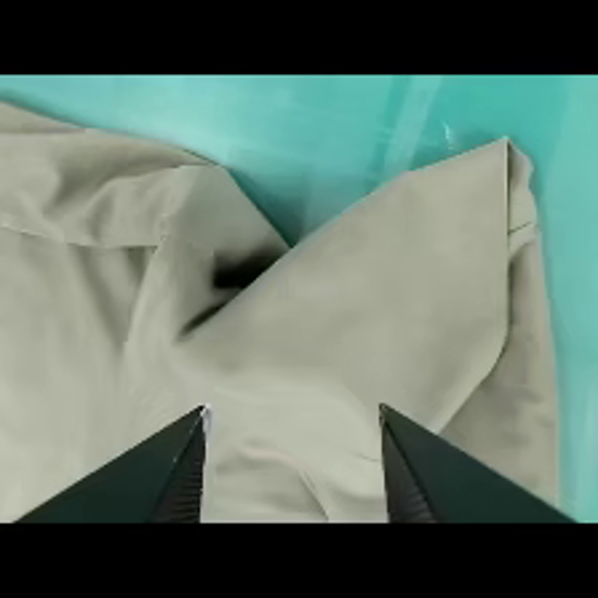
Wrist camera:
Q: At what distance from the camera does the surface at <431, 268> appear? (Unit: inches) Roughly is fine. Tell me briefly.
A: Around 11 inches.
Q: What's the z-distance of the surface at <340, 198> from the camera? (Unit: inches) Roughly is fine. Tell me briefly.
A: Depth: 12 inches.
Q: What's the z-distance of the surface at <396, 161> from the camera? (Unit: inches) Roughly is fine. Tell me briefly.
A: 12 inches from the camera.
Q: In the actual world, the surface at <449, 407> is how far from the surface at <580, 190>? (Unit: inches) Roughly is fine. Tell me briefly.
A: About 5 inches.
Q: Is the surface at <359, 294> less than 6 inches out from the lens?
A: no
Q: Checking: how far is the surface at <508, 153> from my camera right now? (Unit: inches) Roughly is fine. Tell me briefly.
A: 11 inches or so.
Q: please estimate depth for the surface at <580, 190>
(Unit: inches) Roughly is fine. Tell me briefly.
A: Roughly 11 inches from the viewpoint.
Q: depth of the surface at <449, 407>
(Unit: inches) Roughly is fine. Tell me briefly.
A: Close to 11 inches.
